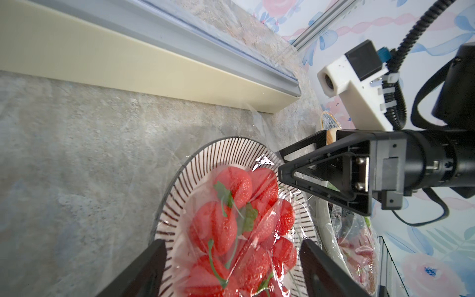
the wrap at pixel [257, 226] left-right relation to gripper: right
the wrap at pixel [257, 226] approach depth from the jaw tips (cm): 4.2
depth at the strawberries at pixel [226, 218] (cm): 13.4
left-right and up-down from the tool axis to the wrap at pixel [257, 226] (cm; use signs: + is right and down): [2.1, 3.5]
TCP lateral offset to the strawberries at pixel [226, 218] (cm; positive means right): -0.6
